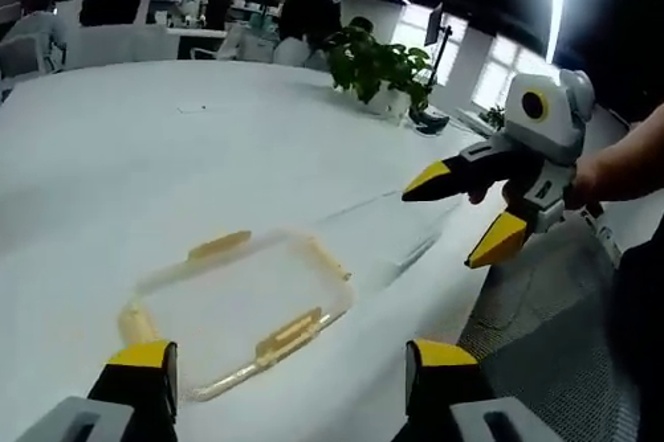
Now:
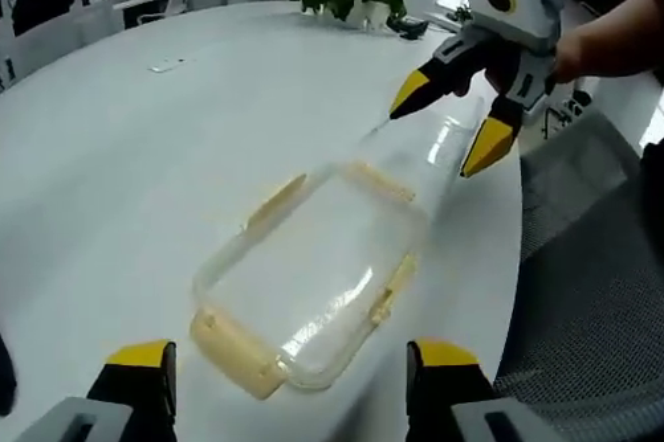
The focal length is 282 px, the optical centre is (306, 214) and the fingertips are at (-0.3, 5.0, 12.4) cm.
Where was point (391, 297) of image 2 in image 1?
[281, 350]
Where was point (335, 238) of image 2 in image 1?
[260, 292]
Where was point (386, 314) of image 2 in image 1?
[275, 362]
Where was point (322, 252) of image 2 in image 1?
[244, 298]
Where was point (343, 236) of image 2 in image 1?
[268, 292]
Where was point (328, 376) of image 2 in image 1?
[208, 393]
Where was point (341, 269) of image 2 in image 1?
[253, 316]
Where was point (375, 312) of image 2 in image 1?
[264, 357]
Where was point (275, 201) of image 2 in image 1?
[216, 246]
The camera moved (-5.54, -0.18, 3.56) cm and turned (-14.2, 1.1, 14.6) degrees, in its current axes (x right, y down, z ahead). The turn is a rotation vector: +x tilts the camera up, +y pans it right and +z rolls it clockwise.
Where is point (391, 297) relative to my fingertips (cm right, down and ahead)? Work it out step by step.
Same point in image 1: (281, 350)
Lens distortion: small
Corrected for the turn = (281, 350) rotated by (14.2, -1.1, -14.6) degrees = (302, 275)
Shift in x = 302 − 391 = -89 px
Pixels from centre = 302 − 306 = -4 px
Depth = (focal length × move right − pixels from centre × move ahead) ÷ shift = (282 × (-5.54) − (-4) × 3.56) ÷ (-89) = (-1562.28 − (-14.24)) ÷ (-89) = -1548.04 ÷ (-89) = 17.4 cm
Right of the camera ≈ 5.6 cm
Down from the camera ≈ 5.5 cm
From the fingertips = (right, down, depth) − fingertips = (5.6, 5.5, 17.4) − (-0.3, 5.0, 12.4) = (5.9, 0.5, 5.0) cm
Is that point where the fingertips would close? no
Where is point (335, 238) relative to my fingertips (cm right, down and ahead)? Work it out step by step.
Same point in image 1: (260, 292)
Lens distortion: small
Corrected for the turn = (260, 292) rotated by (14.2, -1.1, -14.6) degrees = (268, 230)
Shift in x = 268 − 335 = -67 px
Pixels from centre = 268 − 306 = -38 px
Depth = (focal length × move right − pixels from centre × move ahead) ÷ shift = (282 × (-5.54) − (-38) × 3.56) ÷ (-67) = (-1562.28 − (-135.28)) ÷ (-67) = -1427 ÷ (-67) = 21.3 cm
Right of the camera ≈ 2.3 cm
Down from the camera ≈ 1.9 cm
From the fingertips = (right, down, depth) − fingertips = (2.3, 1.9, 21.3) − (-0.3, 5.0, 12.4) = (2.6, -3.1, 8.9) cm
Is that point where the fingertips would close? no
